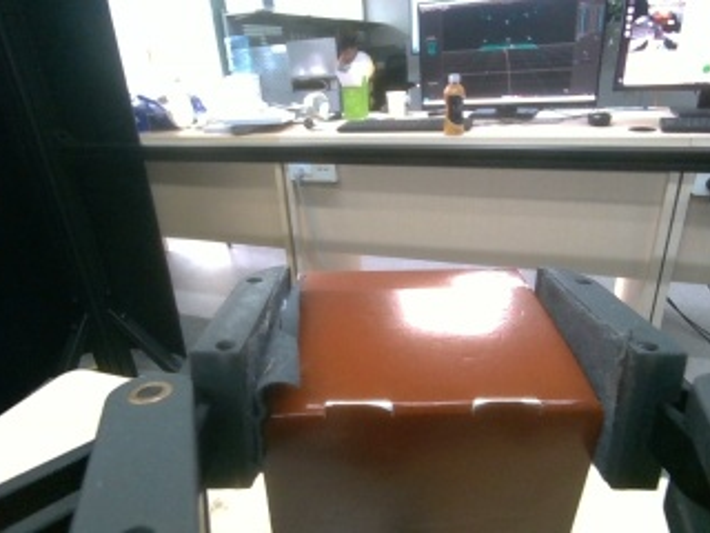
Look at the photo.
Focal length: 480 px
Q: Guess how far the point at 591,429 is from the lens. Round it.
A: Approx. 8 centimetres
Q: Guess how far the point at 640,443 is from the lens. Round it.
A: Approx. 7 centimetres
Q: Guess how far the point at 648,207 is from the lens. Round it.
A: Approx. 127 centimetres
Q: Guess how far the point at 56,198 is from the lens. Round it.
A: Approx. 127 centimetres
